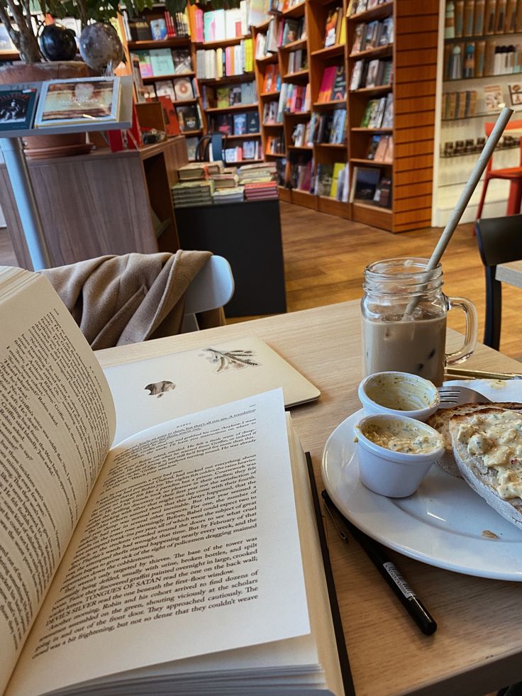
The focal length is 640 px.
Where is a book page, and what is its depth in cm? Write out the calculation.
Position in the image: (178, 551)
Edge pixels: (29, 694), (286, 436)
Apparent size = √((286 - 29)² + (694 - 436)²) = 364 px
Physical size ≈ 19.9 cm
Distance = focal length × physical size / apparent size = 640 × 19.9 / 364 = 35.0 cm
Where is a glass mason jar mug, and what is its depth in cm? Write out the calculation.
Position in the image: (411, 319)
Edge pixels: (384, 261), (439, 384)
Apparent size = √((439 - 384)² + (384 - 261)²) = 135 px
Physical size ≈ 11.1 cm
Distance = focal length × physical size / apparent size = 640 × 11.1 / 135 = 52.6 cm
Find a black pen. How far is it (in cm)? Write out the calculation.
Position in the image: (388, 572)
Edge pixels: (324, 490), (435, 631)
Apparent size = √((435 - 324)² + (631 - 490)²) = 179 px
Physical size ≈ 10.1 cm
Distance = focal length × physical size / apparent size = 640 × 10.1 / 179 = 36.1 cm
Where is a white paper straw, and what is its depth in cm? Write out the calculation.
Position in the image: (465, 196)
Edge pixels: (406, 316), (508, 108)
Apparent size = √((508 - 406)² + (316 - 108)²) = 232 px
Physical size ≈ 17.1 cm
Distance = focal length × physical size / apparent size = 640 × 17.1 / 232 = 47.2 cm
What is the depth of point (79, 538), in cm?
38.0
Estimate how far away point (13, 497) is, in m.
0.34
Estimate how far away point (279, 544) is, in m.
0.34
